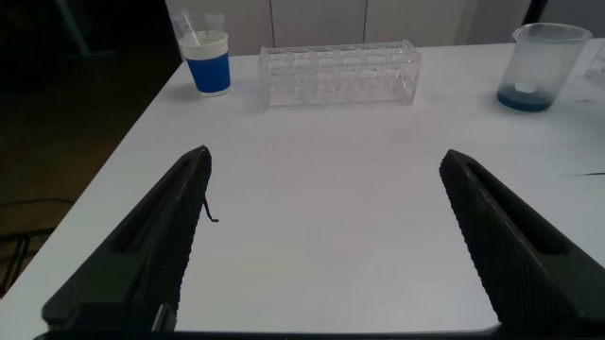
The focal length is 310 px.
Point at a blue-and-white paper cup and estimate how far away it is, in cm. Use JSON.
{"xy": [206, 55], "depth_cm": 48.0}
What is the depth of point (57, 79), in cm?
261.7
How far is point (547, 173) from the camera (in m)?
0.348
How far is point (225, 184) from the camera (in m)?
0.362
